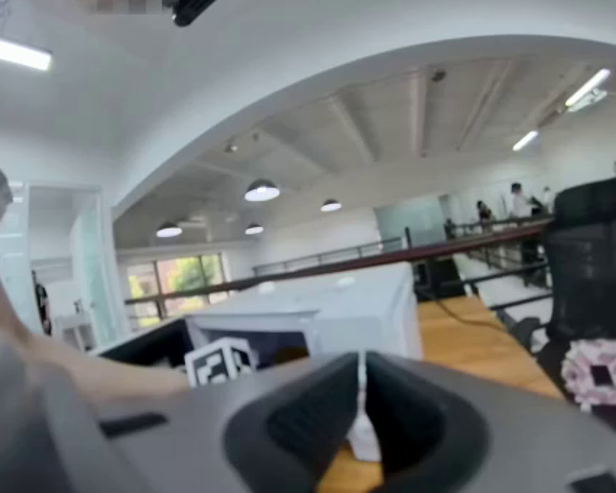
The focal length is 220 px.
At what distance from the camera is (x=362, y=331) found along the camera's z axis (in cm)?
22.2

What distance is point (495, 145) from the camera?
3722mm

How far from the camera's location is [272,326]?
318mm

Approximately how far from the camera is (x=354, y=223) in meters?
5.298

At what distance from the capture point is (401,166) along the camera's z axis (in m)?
4.847

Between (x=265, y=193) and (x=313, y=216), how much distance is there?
8.089ft

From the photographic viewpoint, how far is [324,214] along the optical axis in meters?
5.663

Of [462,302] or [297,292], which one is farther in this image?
[462,302]

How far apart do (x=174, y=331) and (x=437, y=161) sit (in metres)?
5.720

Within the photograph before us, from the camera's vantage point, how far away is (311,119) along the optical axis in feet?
12.521

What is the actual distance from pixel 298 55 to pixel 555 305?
203.6 cm

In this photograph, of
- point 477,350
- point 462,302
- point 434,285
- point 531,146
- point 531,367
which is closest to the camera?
point 531,367

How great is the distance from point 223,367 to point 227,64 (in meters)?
2.144

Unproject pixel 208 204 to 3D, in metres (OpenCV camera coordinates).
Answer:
(-2.524, -1.035, 5.455)

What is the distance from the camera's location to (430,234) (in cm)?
464.1

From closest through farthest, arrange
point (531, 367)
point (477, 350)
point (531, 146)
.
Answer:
1. point (531, 367)
2. point (477, 350)
3. point (531, 146)

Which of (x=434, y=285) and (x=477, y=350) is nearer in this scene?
(x=477, y=350)

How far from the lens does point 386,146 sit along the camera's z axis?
4898 mm

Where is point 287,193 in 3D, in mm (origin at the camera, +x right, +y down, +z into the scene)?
(-613, -1499, 6134)

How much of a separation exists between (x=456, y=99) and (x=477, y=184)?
2106 millimetres

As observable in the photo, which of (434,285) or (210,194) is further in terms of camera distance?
(210,194)

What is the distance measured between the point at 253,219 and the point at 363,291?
6.440 metres

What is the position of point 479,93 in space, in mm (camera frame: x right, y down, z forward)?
(2993, -2921, 2685)
